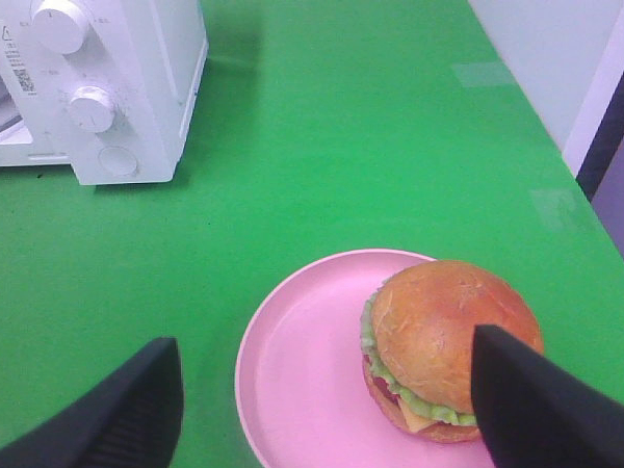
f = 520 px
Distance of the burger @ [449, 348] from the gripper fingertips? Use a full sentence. The Euclidean distance from the gripper fingertips to the burger @ [449, 348] is 0.200 meters.
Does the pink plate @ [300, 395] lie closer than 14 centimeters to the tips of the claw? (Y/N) N
